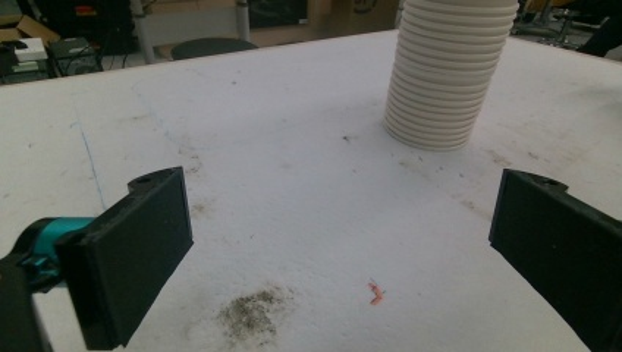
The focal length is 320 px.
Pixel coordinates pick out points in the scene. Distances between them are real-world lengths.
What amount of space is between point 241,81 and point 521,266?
317mm

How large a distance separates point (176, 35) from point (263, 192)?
1.828 meters

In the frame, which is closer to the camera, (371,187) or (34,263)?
(34,263)

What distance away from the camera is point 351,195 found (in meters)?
0.199

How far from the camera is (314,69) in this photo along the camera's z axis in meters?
0.387

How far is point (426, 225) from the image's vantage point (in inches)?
7.12

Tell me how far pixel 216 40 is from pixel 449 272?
4.248 ft

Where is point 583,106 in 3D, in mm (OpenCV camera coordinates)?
(288, -74, 335)

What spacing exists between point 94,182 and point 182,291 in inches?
4.28

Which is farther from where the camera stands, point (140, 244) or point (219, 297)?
point (219, 297)

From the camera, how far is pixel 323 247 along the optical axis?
165mm

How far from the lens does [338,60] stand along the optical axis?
0.419 meters

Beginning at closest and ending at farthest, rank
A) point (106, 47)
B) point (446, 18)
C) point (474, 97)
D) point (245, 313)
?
point (245, 313)
point (446, 18)
point (474, 97)
point (106, 47)

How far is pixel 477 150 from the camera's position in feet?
0.824

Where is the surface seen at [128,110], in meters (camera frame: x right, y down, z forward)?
(-0.161, -0.057, 0.279)

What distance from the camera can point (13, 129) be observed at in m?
0.245

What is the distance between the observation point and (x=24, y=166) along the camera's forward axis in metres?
0.209
